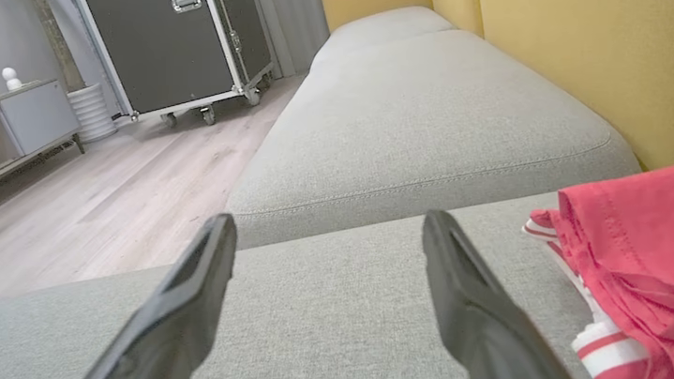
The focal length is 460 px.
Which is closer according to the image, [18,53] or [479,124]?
[479,124]

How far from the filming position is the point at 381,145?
25.39 inches

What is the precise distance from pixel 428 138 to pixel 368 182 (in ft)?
0.355

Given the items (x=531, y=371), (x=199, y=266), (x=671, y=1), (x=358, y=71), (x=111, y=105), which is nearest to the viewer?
(x=531, y=371)

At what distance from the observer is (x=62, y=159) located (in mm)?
2986

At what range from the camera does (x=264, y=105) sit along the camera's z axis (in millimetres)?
2864

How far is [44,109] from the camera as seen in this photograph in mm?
2622

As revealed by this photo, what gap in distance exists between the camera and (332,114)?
2.713ft

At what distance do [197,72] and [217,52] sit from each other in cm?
17.4

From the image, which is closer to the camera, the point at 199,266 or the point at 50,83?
the point at 199,266

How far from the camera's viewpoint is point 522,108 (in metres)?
0.655

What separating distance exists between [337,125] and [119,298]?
1.484 feet

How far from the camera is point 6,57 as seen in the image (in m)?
2.845

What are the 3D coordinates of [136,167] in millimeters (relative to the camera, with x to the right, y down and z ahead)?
(-1004, -111, 2278)

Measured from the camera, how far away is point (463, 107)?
700mm

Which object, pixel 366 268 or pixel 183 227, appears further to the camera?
pixel 183 227

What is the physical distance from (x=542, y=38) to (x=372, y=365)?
0.852m

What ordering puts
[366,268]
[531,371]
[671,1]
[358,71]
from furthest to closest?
[358,71] > [671,1] > [366,268] > [531,371]

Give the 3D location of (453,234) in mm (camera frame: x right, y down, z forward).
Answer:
(25, 10, 99)

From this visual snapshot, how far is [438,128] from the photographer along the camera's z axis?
646 mm

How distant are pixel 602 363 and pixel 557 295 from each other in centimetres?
8.7

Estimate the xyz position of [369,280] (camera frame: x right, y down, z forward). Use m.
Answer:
(0.023, 0.066, 0.332)

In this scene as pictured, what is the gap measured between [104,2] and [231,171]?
141.0 centimetres
